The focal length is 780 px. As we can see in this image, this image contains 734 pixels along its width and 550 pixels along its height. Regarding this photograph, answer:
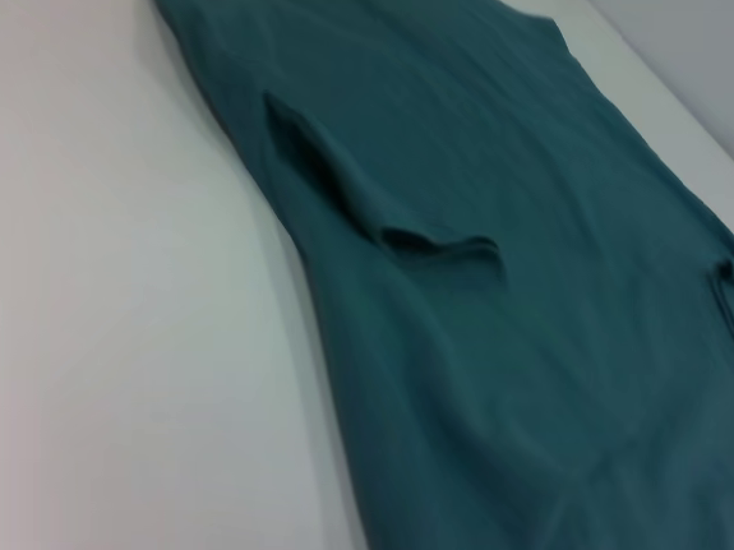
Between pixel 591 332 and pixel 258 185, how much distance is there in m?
0.185

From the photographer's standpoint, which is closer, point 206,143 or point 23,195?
point 23,195

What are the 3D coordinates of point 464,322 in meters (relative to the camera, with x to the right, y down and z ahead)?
(0.040, 0.019, 0.317)

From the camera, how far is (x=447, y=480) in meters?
0.246

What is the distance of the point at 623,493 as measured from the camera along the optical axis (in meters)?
0.298

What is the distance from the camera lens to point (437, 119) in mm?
471

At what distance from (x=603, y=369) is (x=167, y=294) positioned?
21.8 cm

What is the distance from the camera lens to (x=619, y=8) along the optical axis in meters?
1.231

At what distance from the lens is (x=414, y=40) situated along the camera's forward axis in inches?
22.04

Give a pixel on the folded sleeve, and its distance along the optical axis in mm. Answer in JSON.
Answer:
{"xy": [389, 208], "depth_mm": 312}

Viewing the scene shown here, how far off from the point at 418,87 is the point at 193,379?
323 millimetres

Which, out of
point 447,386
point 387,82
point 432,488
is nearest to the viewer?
point 432,488

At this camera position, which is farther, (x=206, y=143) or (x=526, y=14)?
(x=526, y=14)

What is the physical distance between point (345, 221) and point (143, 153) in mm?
79

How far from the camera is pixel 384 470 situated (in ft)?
0.765

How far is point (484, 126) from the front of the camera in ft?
1.687

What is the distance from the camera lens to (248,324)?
245mm

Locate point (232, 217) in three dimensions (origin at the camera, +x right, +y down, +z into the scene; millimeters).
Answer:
(-48, -21, 281)
